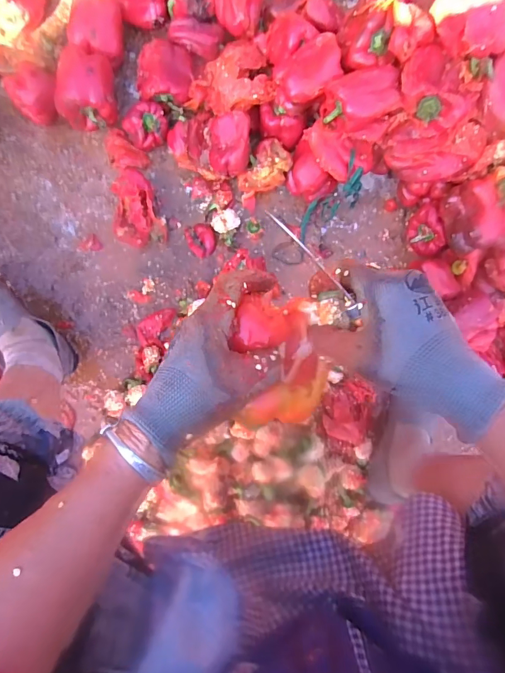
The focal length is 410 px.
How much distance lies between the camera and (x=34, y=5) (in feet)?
2.306

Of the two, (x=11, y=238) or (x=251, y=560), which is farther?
(x=11, y=238)

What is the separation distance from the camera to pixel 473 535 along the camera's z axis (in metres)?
0.390

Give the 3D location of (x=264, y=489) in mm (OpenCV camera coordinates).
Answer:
(19, 246, 646)

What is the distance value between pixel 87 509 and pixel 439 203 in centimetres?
67.8

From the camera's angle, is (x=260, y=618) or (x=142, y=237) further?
(x=142, y=237)

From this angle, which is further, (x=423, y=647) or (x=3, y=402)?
(x=3, y=402)

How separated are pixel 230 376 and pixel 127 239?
0.504 meters

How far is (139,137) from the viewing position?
0.688 m

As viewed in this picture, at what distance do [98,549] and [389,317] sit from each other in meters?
0.235

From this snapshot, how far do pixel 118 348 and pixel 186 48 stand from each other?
51.4cm

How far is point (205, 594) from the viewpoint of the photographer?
0.350 meters

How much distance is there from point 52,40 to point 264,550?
0.877 m

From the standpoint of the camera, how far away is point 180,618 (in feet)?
1.072

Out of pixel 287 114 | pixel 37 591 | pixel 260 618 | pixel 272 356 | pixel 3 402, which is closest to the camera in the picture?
pixel 37 591

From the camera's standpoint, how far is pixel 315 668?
0.321m

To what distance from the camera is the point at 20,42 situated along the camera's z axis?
721 mm

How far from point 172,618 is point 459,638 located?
236 millimetres

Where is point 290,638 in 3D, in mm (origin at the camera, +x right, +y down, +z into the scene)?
(34, 271, 354)

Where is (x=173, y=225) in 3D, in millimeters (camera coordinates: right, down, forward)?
(-138, -192, 724)

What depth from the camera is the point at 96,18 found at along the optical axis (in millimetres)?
661

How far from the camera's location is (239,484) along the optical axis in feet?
2.099

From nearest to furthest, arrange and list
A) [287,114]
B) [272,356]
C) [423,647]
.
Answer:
[272,356], [423,647], [287,114]
